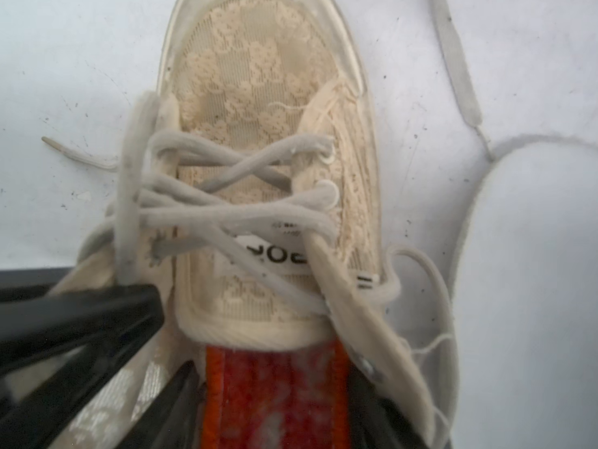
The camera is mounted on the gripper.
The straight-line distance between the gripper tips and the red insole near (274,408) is 1 cm.
